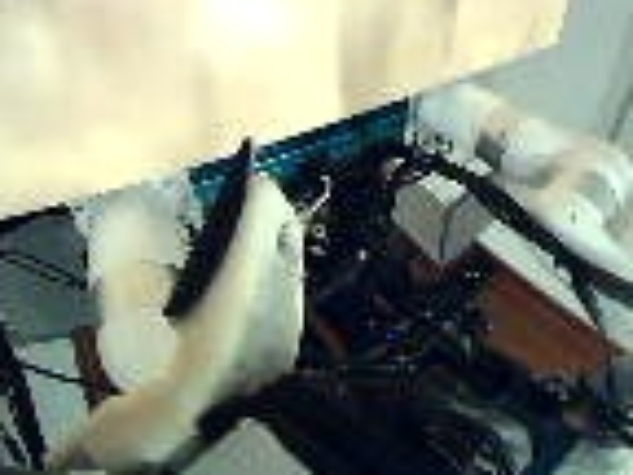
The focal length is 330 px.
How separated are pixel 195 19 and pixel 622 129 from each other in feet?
4.22

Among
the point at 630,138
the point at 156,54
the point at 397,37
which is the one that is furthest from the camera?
the point at 630,138

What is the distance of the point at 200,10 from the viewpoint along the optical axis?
212 mm

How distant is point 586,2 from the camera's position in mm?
639

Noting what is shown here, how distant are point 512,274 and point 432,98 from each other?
137.2 cm

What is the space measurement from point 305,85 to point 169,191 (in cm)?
18.2

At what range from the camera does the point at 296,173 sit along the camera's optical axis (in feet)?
1.50

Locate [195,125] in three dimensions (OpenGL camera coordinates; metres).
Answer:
(-0.111, 0.090, -0.289)

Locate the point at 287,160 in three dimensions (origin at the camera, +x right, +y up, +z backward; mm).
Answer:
(-38, 95, -433)

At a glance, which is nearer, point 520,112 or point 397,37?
point 397,37

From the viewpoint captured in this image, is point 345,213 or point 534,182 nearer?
point 534,182

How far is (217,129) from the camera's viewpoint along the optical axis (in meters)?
0.30

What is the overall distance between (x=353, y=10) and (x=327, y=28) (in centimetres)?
3.3

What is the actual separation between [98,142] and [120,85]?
57 millimetres

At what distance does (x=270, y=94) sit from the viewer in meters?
0.30

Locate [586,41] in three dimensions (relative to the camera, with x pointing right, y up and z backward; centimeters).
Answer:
(89.2, 54.0, -73.1)

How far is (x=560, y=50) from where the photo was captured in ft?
2.71

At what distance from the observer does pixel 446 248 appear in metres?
1.40

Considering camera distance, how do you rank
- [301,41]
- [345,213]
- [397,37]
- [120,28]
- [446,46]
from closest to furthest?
[120,28], [301,41], [397,37], [446,46], [345,213]

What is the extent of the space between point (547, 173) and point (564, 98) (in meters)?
0.94

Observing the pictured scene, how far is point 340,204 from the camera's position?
60.5cm

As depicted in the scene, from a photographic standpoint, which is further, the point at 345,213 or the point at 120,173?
the point at 345,213

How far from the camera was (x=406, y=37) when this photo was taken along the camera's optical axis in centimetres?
31.7
